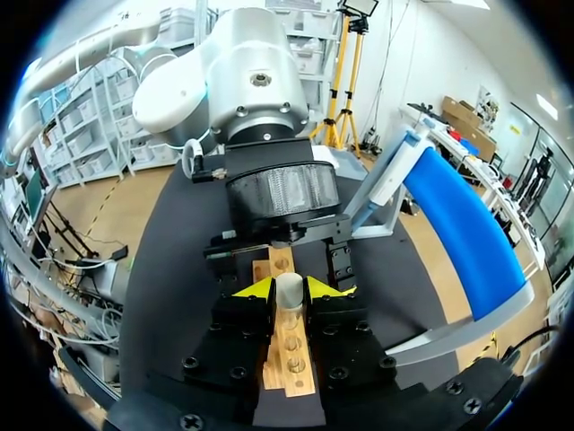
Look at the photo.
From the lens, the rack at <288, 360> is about 175 mm away.
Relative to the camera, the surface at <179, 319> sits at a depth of 261 mm.
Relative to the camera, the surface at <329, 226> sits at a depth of 158 mm.
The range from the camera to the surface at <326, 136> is 1780 mm.
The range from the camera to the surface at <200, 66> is 148 mm.
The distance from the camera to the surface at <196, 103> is 173 mm.
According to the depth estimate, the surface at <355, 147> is 2148 mm from the camera.
